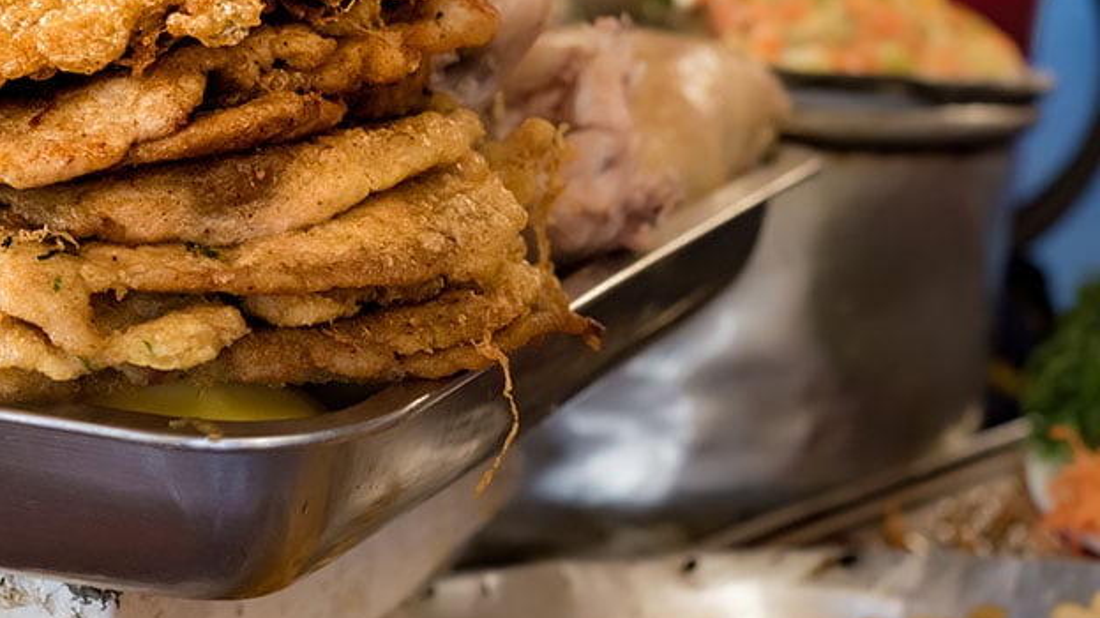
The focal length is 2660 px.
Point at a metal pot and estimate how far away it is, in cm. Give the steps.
Position in the image: (806, 336)
Opposite edges: (519, 548), (1033, 113)
Apparent size = √((1033 - 519)² + (548 - 113)²) = 673 px
Real size ≈ 23.4 cm
Depth = focal length × real size / apparent size = 2660 × 23.4 / 673 = 92.5 cm
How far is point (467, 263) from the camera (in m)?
0.602
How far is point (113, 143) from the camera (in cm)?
57.5
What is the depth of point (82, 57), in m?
0.577
